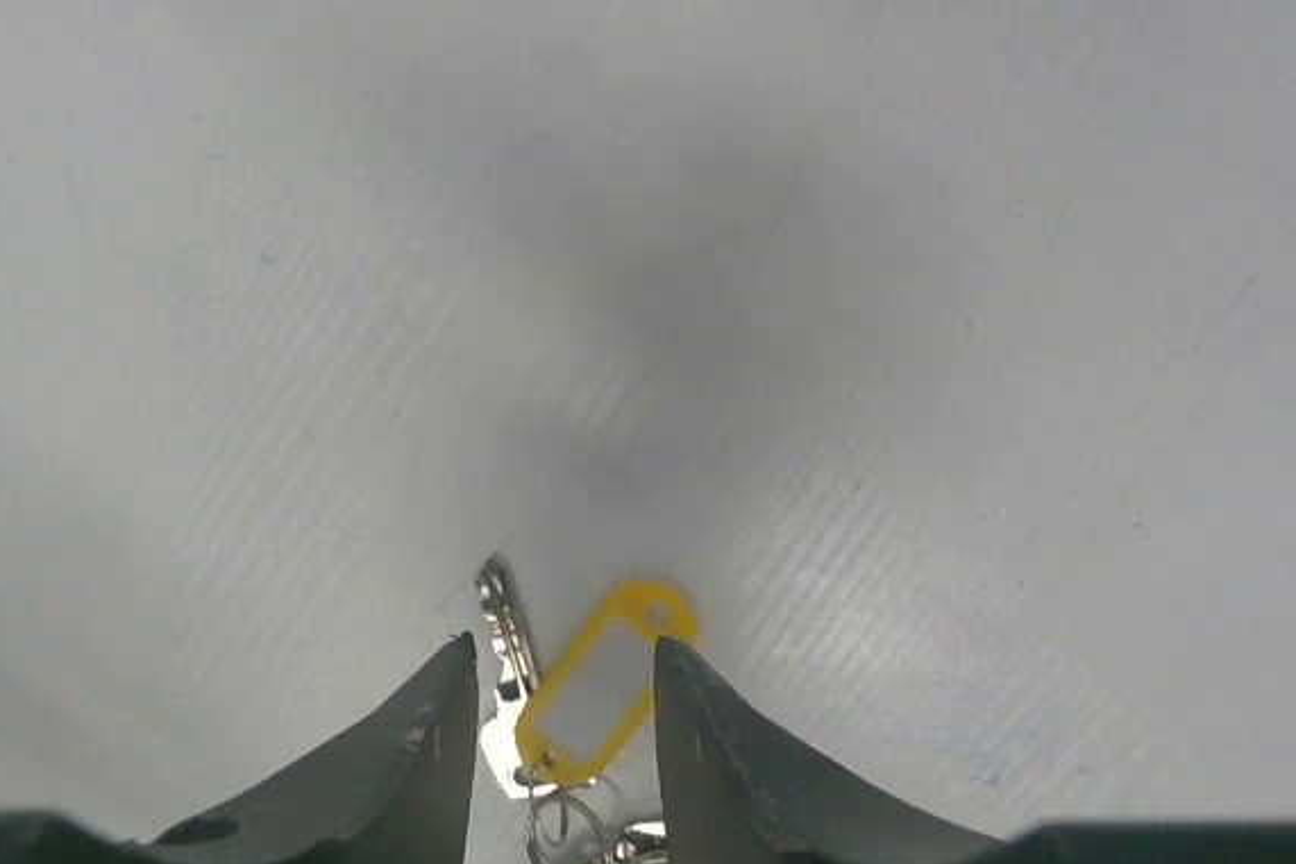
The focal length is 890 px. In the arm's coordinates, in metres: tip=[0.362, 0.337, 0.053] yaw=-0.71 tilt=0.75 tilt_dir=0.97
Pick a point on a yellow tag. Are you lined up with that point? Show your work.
Yellow tag: pixel (593, 692)
Where the gripper would land if it went straight down: (585, 614)
Error right in the image ≈ 0.002 m
Error up in the image ≈ -0.017 m
Image right, in the arm's axes = (cos(yaw), sin(yaw)) = (cos(-0.71), sin(-0.71)) = (0.758, -0.652)
Image up, in the arm's axes = (-sin(yaw), cos(yaw)) = (0.652, 0.758)
Move = error right * image right + error up * image up = 0.002 * (0.758, -0.652) + (-0.017) * (0.652, 0.758) = (-0.010, -0.014) m
Goal = tip + move = (0.362, 0.337) + (-0.010, -0.014) = (0.352, 0.323) m
Distance to move = sqrt((-0.010)^2 + (-0.014)^2) = 0.017 m
Lined up (within 0.02 m)? 0.017 < 0.02, so yes
